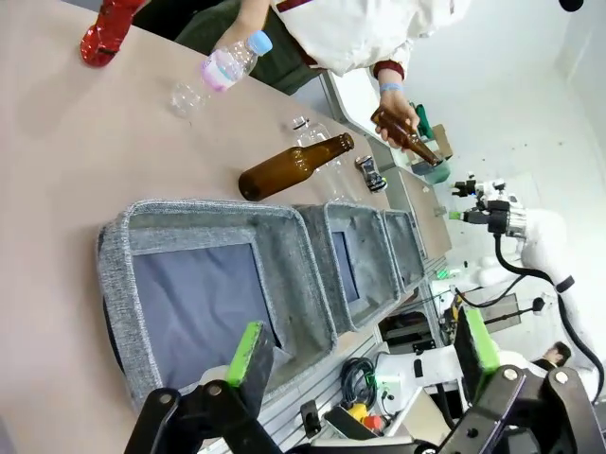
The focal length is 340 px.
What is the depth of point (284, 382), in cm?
37.1
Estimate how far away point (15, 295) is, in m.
0.224
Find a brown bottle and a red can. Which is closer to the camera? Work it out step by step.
Brown bottle: pixel (294, 165), depth ≈ 48.5 cm
Red can: pixel (99, 44), depth ≈ 32.2 cm
Compare the depths: 32.2 < 48.5
Closer to the camera: red can
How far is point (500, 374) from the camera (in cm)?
8.5
